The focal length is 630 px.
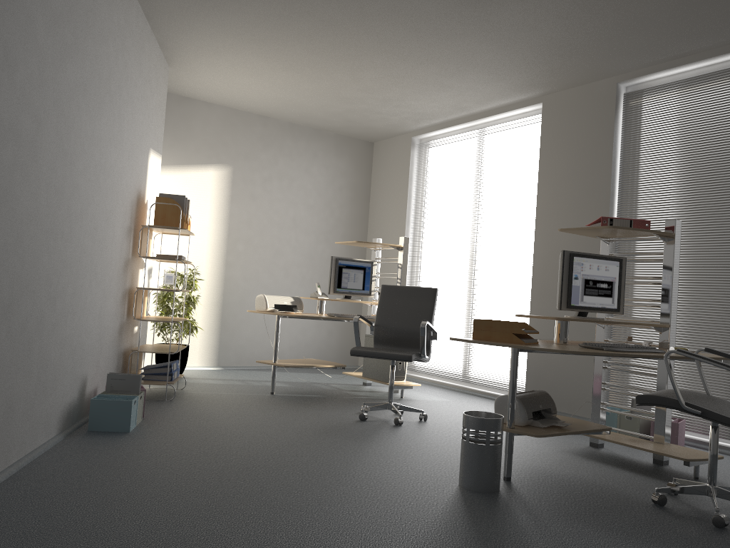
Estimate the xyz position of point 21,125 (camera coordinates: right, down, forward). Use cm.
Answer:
(-152, -65, 279)

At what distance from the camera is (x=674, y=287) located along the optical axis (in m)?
4.04

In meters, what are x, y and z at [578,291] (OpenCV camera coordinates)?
(1.34, 0.11, 3.97)

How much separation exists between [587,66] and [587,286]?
2.29 m

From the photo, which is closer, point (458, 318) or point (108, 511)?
point (108, 511)

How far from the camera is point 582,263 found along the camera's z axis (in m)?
3.99

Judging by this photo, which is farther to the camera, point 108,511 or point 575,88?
point 575,88

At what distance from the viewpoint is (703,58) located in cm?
486

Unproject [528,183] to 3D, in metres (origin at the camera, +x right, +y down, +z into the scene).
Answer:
(1.66, -0.92, 6.42)

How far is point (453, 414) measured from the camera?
17.4ft

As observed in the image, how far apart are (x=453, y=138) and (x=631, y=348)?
14.1 feet

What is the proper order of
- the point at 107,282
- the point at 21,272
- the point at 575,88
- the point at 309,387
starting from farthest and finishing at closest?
1. the point at 309,387
2. the point at 575,88
3. the point at 107,282
4. the point at 21,272

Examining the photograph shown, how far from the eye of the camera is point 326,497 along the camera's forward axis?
2.90 m

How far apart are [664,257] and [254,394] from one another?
348 centimetres

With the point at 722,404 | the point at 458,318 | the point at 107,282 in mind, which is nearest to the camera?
the point at 722,404

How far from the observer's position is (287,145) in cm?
768

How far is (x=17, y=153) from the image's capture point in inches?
109

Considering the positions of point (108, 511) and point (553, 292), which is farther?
point (553, 292)

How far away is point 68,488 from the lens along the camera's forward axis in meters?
2.77

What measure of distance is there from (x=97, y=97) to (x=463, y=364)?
177 inches

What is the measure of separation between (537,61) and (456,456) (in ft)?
10.9

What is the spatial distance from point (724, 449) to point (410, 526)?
120 inches

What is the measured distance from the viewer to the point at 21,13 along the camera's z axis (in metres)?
2.70
